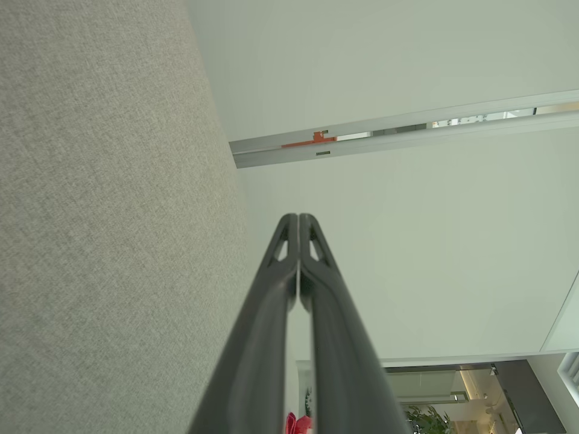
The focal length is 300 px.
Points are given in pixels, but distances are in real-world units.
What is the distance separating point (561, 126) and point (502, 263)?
1.380ft

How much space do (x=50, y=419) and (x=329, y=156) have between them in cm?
69.8

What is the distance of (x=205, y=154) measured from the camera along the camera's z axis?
12.82 inches

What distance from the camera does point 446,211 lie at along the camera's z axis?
2.646 ft

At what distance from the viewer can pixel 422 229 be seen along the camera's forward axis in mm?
848

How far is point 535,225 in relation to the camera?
80.0 centimetres

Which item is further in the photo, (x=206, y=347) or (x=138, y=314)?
(x=206, y=347)

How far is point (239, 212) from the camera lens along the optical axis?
1.378ft

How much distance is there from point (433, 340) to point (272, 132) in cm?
98.1

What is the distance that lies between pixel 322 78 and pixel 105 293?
0.621m

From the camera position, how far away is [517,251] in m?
0.853

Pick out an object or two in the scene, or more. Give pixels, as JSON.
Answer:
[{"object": "red scrap", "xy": [298, 423]}]

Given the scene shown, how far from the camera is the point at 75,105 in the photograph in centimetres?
16.6

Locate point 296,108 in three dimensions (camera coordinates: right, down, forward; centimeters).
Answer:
(1.8, -26.1, 68.9)

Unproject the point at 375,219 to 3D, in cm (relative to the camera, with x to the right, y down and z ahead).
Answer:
(24.8, 0.7, 84.4)

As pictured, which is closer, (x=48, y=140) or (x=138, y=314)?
(x=48, y=140)

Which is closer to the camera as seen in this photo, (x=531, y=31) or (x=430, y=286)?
(x=531, y=31)

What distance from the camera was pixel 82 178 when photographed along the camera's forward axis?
169 mm
